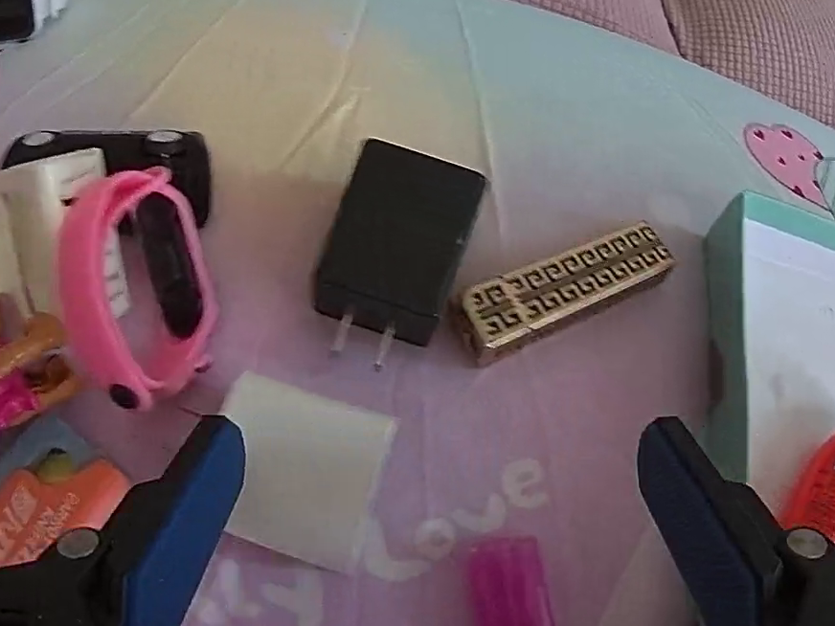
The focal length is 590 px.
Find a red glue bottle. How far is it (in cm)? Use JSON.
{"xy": [833, 471], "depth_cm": 15.6}
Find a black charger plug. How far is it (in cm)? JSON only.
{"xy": [397, 240], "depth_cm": 16.8}
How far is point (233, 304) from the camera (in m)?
0.17
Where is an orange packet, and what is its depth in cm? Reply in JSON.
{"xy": [42, 510], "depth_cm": 11.3}
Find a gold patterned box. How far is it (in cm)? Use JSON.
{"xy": [569, 289], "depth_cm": 18.2}
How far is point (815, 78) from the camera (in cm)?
36.7
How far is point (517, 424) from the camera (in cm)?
17.0
